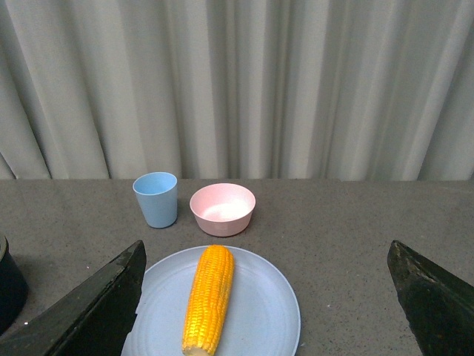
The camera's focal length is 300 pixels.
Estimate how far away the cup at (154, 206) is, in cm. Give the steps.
Physical size ≈ 10.3 cm
Opposite edges: (154, 172), (154, 227)
Size in the image = 227 − 172 = 55 px
Distance = focal length × physical size / size in the image = 300 × 10.3 / 55 = 56.2 cm
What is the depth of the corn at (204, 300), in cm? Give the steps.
Physical size ≈ 4.7 cm
Opposite edges: (190, 297), (227, 305)
Size in the image = √((227 − 190)² + (305 − 297)²) = 38 px
Distance = focal length × physical size / size in the image = 300 × 4.7 / 38 = 37.1 cm
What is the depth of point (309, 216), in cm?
57.6
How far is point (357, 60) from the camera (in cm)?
59.3
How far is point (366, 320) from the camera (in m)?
0.38
